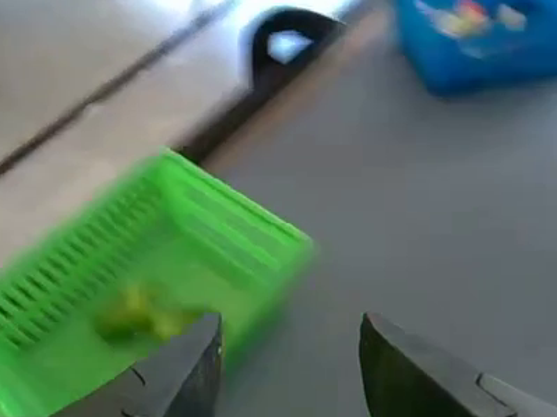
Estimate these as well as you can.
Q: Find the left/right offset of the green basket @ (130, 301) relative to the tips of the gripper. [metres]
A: Roughly 0.077 m to the left.
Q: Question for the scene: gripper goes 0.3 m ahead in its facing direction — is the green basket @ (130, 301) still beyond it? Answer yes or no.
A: No
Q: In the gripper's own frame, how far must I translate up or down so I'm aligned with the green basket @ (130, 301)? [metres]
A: Go 0.052 m down.
